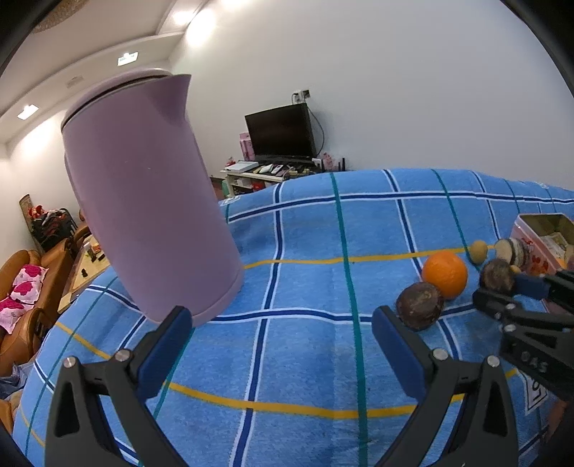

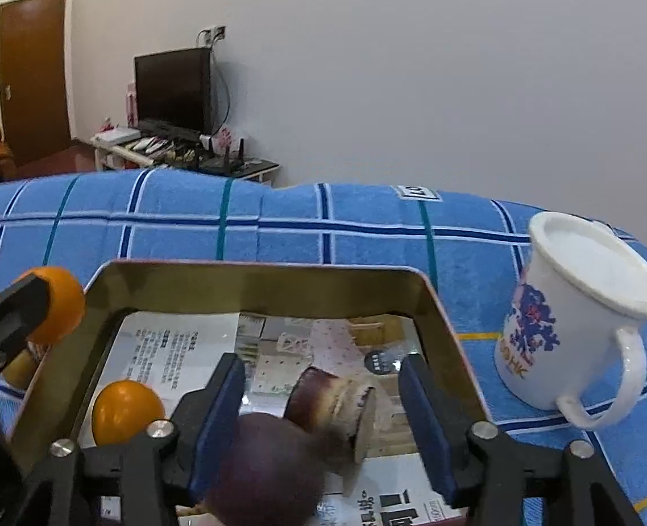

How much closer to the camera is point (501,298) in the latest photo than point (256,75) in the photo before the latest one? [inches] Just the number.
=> 54.9
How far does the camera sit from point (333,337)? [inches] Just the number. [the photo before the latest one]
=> 6.1
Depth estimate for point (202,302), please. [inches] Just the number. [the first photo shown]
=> 7.6
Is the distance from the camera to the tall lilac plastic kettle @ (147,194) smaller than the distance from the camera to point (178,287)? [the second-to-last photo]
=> Yep.
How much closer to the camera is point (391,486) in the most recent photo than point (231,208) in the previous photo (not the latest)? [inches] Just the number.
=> 7.0
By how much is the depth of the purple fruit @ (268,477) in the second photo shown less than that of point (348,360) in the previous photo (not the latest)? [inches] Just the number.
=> 1.5
